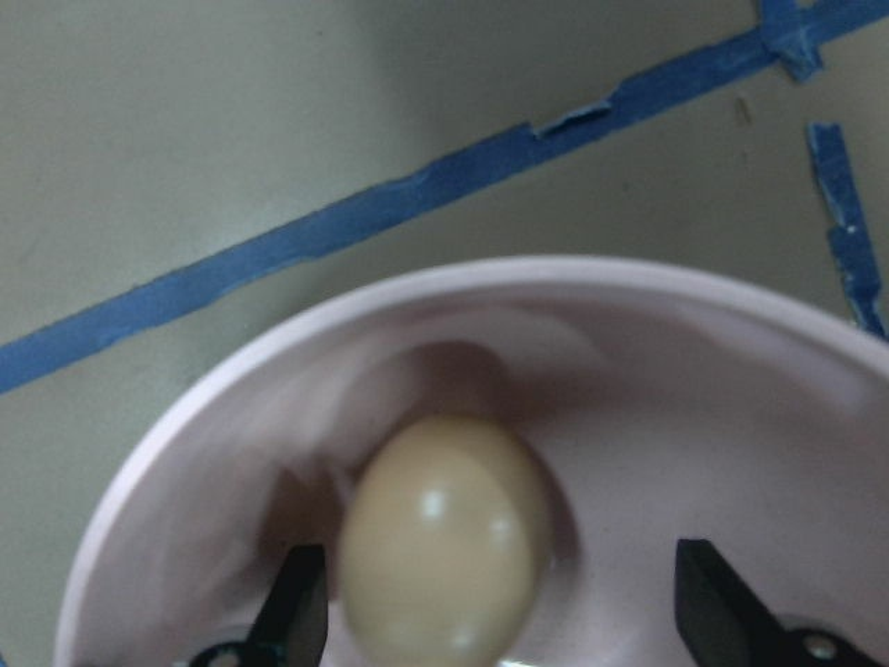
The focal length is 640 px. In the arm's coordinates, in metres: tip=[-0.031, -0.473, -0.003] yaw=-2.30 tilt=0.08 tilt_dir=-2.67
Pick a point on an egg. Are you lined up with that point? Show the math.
Egg: pixel (438, 544)
Going straight down, the gripper lands at: (498, 567)
Gap right in the picture ≈ -0.015 m
Gap up in the picture ≈ 0.014 m
Picture right, in the arm's axes = (cos(yaw), sin(yaw)) = (cos(-2.30), sin(-2.30)) = (-0.666, -0.746)
Picture up, in the arm's axes = (-sin(yaw), cos(yaw)) = (0.746, -0.666)
Move = gap right × picture right + gap up × picture up = -0.015 × (-0.666, -0.746) + 0.014 × (0.746, -0.666) = (0.020, 0.002) m
New position = tip + move = (-0.031, -0.473) + (0.020, 0.002) = (-0.011, -0.471) m
Distance to move = √(0.020² + 0.002²) = 0.02010 m
Lined up (within 0.02 m)? 0.02010 ≥ 0.02, so no
